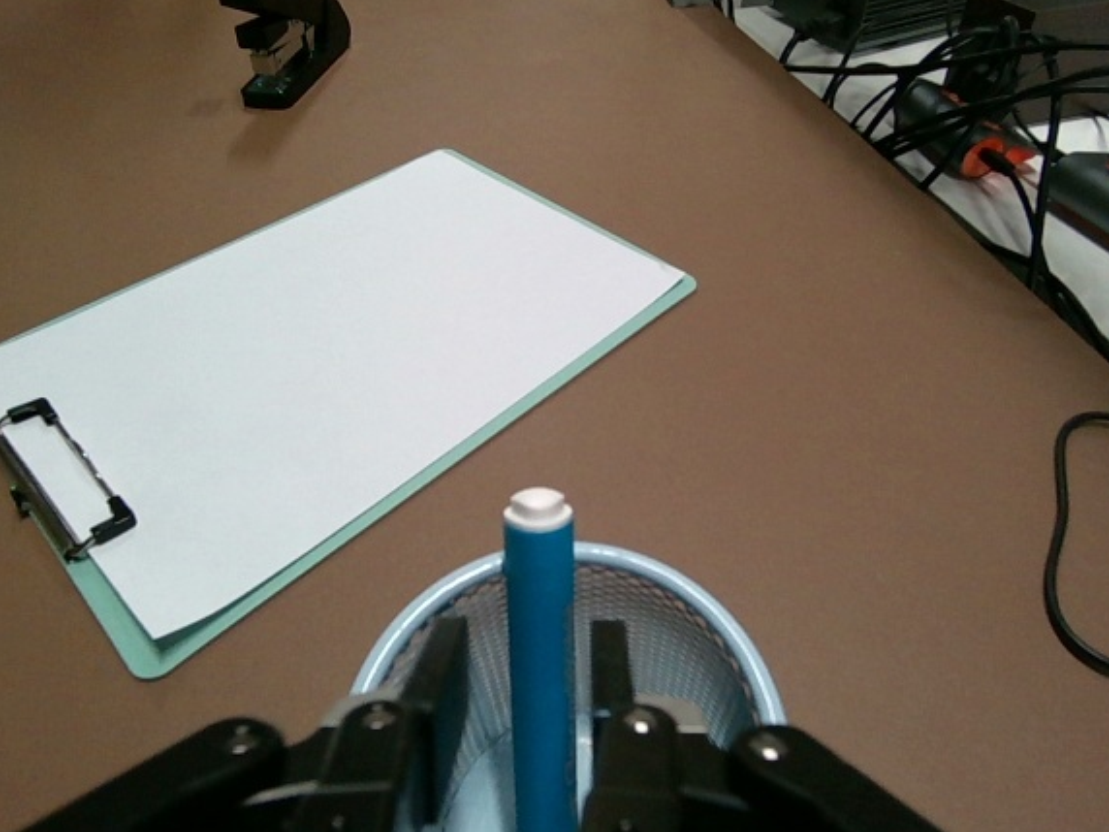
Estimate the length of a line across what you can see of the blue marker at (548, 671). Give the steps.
True size: about 1.1 cm
Edges: (511, 672), (573, 671)
Apparent size = sqrt((573 - 511)^2 + (672 - 671)^2) = 62 px
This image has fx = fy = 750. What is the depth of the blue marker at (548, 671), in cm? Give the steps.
Depth = focal length * true size / apparent size = 750 * 1.1 / 62 = 13.3 cm
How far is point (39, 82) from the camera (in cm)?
59.4
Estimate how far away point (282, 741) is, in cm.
11.3
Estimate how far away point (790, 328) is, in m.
0.383
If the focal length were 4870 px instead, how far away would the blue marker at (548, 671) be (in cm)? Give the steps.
Depth = focal length * true size / apparent size = 4870 * 1.1 / 62 = 86.4 cm
